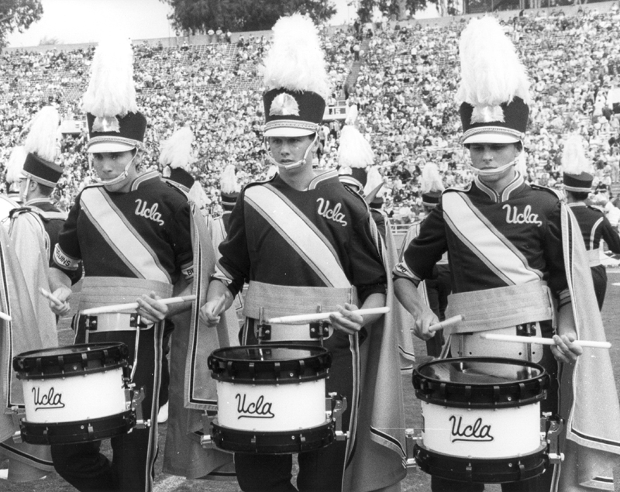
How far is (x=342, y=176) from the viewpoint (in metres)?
8.38

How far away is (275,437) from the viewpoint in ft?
11.6

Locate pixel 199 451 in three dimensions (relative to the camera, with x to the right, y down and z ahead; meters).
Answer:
(-0.57, 1.06, 4.81)

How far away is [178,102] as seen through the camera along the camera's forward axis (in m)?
31.1

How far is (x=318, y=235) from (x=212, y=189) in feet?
69.8

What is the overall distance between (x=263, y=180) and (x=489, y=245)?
115 centimetres

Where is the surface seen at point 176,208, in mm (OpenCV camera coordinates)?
(-667, -189, 4660)

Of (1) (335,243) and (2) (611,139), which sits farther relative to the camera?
(2) (611,139)

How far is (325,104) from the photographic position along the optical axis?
15.0ft

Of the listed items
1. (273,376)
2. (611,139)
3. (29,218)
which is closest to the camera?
(273,376)

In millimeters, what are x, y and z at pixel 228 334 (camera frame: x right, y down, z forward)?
(-429, 464, 4902)

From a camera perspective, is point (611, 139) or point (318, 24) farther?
point (318, 24)

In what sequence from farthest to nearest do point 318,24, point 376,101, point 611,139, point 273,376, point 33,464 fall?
point 318,24, point 376,101, point 611,139, point 33,464, point 273,376

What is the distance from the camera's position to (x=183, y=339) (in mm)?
5059

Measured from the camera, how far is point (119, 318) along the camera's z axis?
4469mm

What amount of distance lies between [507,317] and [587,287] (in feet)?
1.22

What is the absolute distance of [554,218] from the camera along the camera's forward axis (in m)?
4.04

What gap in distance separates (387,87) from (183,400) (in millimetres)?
25252

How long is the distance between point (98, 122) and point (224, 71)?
92.6 feet

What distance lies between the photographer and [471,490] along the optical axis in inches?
152

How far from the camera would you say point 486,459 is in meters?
3.37

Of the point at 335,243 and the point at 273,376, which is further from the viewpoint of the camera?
the point at 335,243

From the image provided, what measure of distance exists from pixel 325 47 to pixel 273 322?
1186 inches
